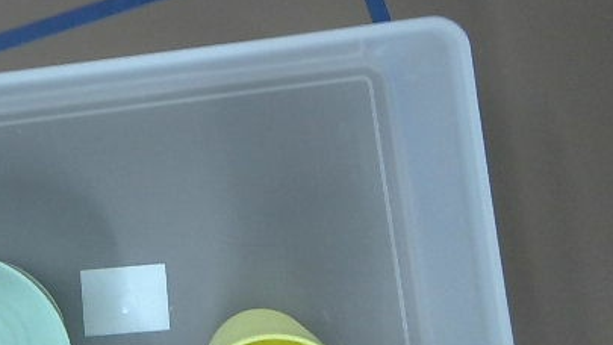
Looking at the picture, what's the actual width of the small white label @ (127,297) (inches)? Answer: Close to 1.7 in.
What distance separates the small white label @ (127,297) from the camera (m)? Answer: I'd estimate 0.375 m.
